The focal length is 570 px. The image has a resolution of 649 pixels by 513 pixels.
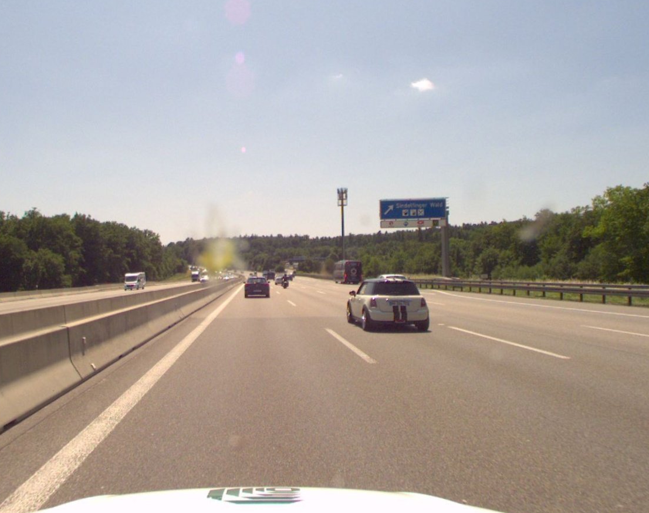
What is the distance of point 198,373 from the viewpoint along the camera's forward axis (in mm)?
8706

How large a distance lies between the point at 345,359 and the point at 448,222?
52213mm

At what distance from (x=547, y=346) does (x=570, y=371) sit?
3.14 meters

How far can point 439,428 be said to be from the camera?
5.79 metres

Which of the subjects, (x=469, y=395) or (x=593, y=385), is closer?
(x=469, y=395)

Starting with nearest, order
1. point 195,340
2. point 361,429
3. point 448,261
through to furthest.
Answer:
point 361,429 < point 195,340 < point 448,261

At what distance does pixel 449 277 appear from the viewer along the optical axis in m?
61.4

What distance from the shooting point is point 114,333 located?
1035cm

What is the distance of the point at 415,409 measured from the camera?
663 centimetres

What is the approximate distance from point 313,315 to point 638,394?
14.3 metres

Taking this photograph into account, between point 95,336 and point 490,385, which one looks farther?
point 95,336

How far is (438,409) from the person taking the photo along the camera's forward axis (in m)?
6.52

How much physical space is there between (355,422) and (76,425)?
114 inches

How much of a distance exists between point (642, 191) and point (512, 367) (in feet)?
288

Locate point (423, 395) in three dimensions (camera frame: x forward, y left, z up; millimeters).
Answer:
(7310, -1175, -1722)

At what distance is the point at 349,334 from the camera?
1470cm

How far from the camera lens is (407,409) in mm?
6523

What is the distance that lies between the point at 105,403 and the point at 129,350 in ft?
15.0

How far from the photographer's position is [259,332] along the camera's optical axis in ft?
49.9

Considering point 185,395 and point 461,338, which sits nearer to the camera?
point 185,395

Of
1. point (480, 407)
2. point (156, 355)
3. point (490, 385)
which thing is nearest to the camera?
point (480, 407)

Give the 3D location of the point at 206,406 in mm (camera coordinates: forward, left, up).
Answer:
(6558, 1442, -1755)

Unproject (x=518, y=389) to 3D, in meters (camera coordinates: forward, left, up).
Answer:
(7.84, -2.45, -1.72)
